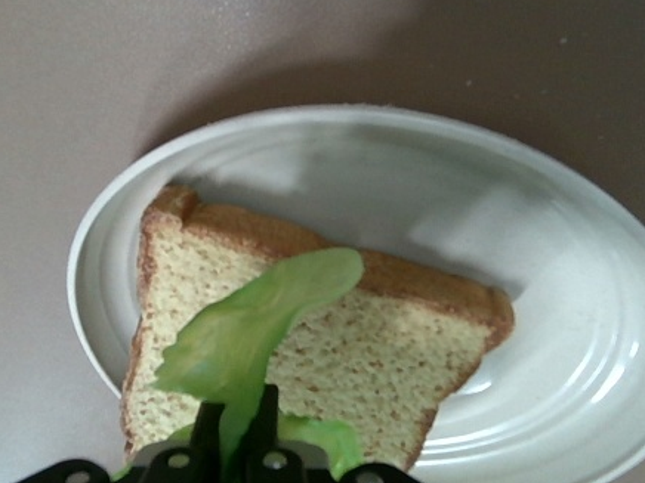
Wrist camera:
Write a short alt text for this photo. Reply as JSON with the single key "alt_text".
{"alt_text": "A black gripper holding a green leaf over a slice of bread on a pale oval plate"}
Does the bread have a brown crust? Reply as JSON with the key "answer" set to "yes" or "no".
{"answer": "yes"}
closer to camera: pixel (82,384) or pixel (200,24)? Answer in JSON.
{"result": "pixel (200,24)"}
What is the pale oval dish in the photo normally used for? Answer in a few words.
Holding or serving food
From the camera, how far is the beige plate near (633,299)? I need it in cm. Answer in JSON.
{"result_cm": 17.0}
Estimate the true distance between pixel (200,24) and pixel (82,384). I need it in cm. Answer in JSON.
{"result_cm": 20.7}
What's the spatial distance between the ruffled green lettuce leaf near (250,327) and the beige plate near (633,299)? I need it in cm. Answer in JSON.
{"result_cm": 11.1}
